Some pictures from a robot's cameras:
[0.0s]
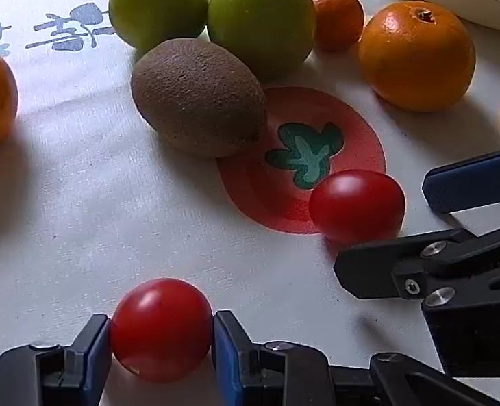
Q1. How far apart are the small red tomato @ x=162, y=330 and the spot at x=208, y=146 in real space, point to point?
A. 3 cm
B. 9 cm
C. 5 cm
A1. B. 9 cm

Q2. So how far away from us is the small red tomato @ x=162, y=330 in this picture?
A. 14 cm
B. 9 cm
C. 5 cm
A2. A. 14 cm

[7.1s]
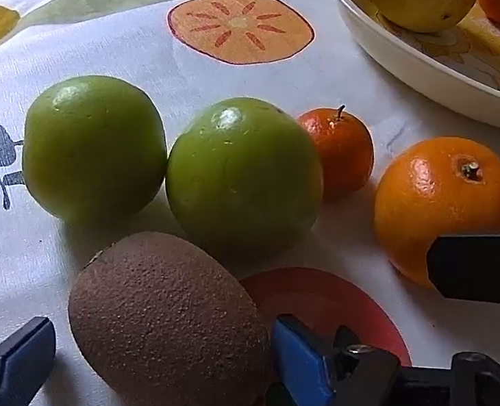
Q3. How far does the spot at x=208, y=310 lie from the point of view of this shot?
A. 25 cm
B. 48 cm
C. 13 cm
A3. C. 13 cm

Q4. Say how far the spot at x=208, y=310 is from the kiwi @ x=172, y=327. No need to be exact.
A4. 1 cm

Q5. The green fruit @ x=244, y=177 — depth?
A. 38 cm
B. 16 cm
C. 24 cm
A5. B. 16 cm

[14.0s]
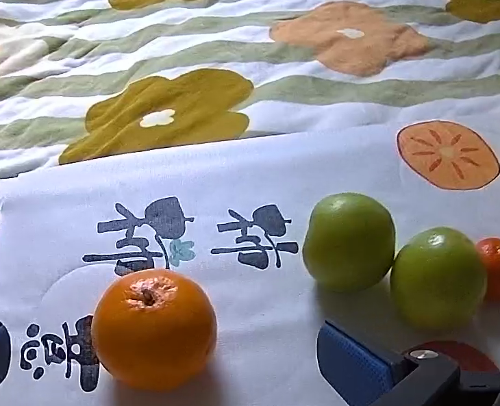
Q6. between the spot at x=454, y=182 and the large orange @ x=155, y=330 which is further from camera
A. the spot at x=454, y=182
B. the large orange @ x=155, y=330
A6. A. the spot at x=454, y=182

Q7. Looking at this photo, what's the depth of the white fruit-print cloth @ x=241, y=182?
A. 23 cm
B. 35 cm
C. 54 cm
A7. B. 35 cm

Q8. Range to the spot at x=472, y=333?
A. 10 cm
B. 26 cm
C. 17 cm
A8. B. 26 cm

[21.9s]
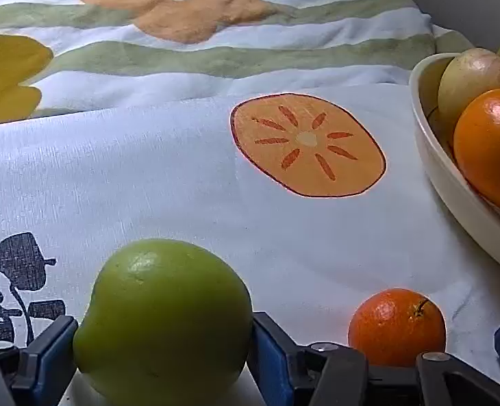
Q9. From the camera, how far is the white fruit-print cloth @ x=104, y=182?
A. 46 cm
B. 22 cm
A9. B. 22 cm

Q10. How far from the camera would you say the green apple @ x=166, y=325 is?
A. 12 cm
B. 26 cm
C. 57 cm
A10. A. 12 cm

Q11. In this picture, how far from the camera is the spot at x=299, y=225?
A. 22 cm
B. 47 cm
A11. A. 22 cm

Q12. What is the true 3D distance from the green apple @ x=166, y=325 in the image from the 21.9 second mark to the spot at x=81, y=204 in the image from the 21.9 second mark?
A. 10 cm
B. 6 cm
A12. A. 10 cm

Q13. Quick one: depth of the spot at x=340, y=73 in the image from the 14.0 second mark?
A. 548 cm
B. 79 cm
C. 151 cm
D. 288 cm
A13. B. 79 cm

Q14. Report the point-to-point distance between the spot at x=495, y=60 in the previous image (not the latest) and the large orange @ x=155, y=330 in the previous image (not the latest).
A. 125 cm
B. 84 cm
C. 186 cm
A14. B. 84 cm

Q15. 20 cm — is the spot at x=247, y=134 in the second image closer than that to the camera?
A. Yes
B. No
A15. A. Yes

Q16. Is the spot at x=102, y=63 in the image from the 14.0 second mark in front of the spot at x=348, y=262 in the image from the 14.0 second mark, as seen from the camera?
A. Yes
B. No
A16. B. No

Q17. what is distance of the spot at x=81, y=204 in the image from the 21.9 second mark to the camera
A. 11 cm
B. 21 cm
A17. B. 21 cm

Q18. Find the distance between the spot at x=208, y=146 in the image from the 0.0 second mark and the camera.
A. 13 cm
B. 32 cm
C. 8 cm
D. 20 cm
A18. D. 20 cm

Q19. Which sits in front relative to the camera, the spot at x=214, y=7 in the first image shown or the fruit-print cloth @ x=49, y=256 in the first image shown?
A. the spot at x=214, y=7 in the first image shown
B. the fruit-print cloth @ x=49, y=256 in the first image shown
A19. B. the fruit-print cloth @ x=49, y=256 in the first image shown

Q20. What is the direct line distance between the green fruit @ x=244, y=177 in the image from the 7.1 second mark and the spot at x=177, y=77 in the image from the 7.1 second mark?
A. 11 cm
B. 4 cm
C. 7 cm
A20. A. 11 cm

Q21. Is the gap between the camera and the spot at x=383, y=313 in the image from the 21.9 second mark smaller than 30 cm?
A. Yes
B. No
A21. A. Yes

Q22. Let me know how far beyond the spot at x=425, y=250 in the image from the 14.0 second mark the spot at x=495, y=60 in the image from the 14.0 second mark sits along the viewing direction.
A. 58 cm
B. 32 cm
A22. A. 58 cm

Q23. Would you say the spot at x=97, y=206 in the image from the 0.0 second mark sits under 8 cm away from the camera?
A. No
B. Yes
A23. A. No

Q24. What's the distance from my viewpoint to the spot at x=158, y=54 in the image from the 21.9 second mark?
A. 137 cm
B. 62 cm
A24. B. 62 cm

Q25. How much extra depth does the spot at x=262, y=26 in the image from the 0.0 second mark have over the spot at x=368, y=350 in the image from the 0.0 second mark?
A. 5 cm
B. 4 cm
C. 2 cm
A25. A. 5 cm

